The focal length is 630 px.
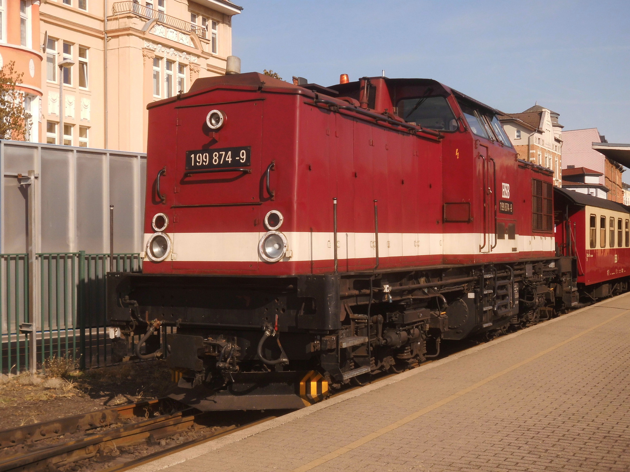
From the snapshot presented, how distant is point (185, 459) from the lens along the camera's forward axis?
491cm

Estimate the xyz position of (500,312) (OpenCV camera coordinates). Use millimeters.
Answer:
(3041, 1253, 10273)

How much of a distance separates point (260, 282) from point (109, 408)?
2293 millimetres

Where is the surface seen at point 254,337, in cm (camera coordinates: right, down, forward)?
(-61, 104, 638)

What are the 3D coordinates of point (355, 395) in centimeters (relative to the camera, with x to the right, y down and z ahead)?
(44, 173, 676)

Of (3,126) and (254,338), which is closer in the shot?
(254,338)

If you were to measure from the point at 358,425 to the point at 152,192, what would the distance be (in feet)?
11.5

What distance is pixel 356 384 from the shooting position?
8047 mm

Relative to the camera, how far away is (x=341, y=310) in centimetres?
645

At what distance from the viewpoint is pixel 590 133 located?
6850 cm

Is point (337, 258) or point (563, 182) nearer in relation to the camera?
point (337, 258)

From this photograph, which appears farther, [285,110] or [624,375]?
[624,375]

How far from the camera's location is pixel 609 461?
474 cm

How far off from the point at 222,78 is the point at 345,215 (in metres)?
2.06

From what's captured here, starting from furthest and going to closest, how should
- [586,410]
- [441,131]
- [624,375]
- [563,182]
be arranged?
[563,182]
[441,131]
[624,375]
[586,410]

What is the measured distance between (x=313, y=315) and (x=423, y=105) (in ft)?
14.8

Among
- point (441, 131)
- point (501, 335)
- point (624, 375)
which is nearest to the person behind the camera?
point (624, 375)

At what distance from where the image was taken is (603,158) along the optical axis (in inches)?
2628

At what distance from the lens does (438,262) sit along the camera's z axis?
30.3ft

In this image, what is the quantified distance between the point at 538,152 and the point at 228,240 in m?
54.3

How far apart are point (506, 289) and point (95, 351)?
703cm

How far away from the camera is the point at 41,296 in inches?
349

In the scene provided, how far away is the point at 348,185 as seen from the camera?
7.22 metres
